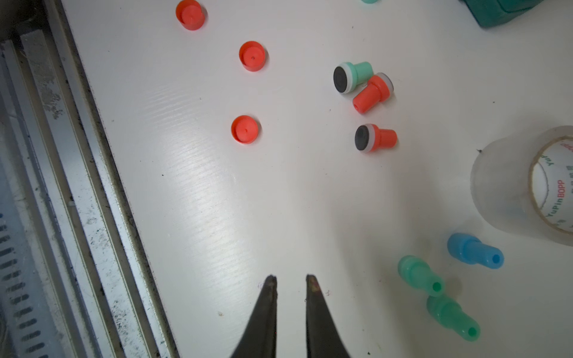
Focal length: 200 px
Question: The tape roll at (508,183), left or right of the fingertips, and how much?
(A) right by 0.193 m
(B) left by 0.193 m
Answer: A

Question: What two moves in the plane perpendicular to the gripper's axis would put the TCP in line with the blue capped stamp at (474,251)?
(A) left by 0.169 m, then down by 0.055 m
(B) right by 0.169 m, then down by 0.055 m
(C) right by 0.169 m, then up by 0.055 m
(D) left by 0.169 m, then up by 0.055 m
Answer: B

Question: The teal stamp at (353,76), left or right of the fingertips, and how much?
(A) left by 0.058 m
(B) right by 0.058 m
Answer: B

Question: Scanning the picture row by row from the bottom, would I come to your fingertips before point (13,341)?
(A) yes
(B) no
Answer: B

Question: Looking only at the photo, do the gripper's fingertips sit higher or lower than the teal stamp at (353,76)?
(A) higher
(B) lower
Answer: B

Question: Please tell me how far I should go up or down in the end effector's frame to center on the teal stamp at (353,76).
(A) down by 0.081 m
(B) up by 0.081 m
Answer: B

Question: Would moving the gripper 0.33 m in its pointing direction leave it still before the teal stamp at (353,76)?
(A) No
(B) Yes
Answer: A

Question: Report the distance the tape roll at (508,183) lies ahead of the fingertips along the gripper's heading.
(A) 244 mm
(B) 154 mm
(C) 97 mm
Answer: C

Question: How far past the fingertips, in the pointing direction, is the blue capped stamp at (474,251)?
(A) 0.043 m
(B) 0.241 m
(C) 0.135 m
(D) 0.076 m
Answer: D

